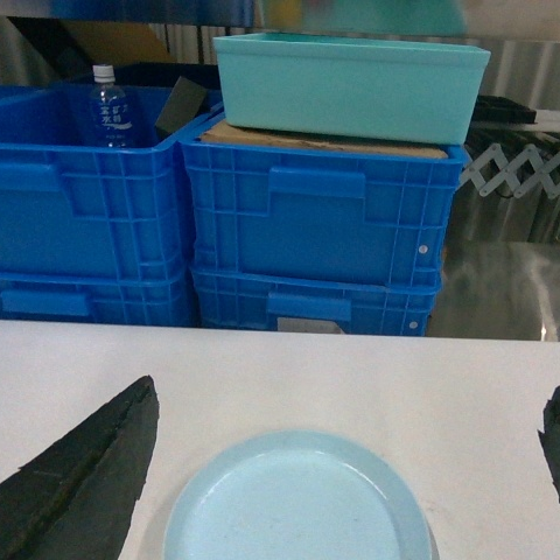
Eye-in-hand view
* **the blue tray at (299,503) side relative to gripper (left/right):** Left
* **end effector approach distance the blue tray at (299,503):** 6 in
